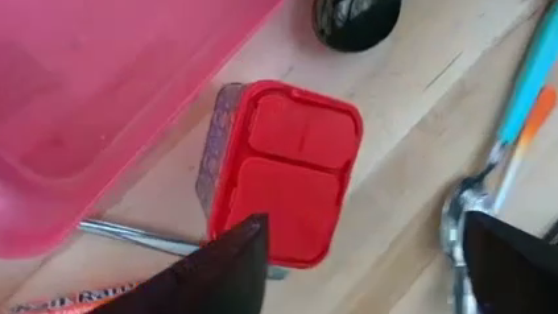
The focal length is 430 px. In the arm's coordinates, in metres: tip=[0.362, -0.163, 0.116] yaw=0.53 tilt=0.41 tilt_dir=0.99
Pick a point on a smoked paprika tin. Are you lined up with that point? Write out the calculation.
Smoked paprika tin: at (286, 170)
Going straight down, the gripper lands at: (307, 185)
Gap right in the picture ≈ -0.007 m
Gap up in the picture ≈ 0.005 m
Picture right, in the arm's axes = (cos(yaw), sin(yaw)) = (cos(0.53), sin(0.53)) = (0.863, 0.506)
Picture up, in the arm's axes = (-sin(yaw), cos(yaw)) = (-0.506, 0.863)
Move = gap right × picture right + gap up × picture up = -0.007 × (0.863, 0.506) + 0.005 × (-0.506, 0.863) = (-0.009, 0.001) m
Target = tip + move = (0.362, -0.163) + (-0.009, 0.001) = (0.353, -0.162) m
Length of the move = √((-0.009)² + 0.001²) = 0.009 m
Lined up (within 0.02 m)? 0.009 < 0.02, so yes
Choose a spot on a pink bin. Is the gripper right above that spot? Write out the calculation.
Pink bin: at (77, 58)
Going straight down, the gripper lands at: (307, 185)
Gap right in the picture ≈ -0.083 m
Gap up in the picture ≈ 0.049 m
Picture right, in the arm's axes = (cos(yaw), sin(yaw)) = (cos(0.53), sin(0.53)) = (0.863, 0.506)
Picture up, in the arm's axes = (-sin(yaw), cos(yaw)) = (-0.506, 0.863)
Move = gap right × picture right + gap up × picture up = -0.083 × (0.863, 0.506) + 0.049 × (-0.506, 0.863) = (-0.096, 0.000) m
Target = tip + move = (0.362, -0.163) + (-0.096, 0.000) = (0.266, -0.163) m
Length of the move = √((-0.096)² + 0.000²) = 0.096 m
Lined up (within 0.02 m)? 0.096 ≥ 0.02, so no
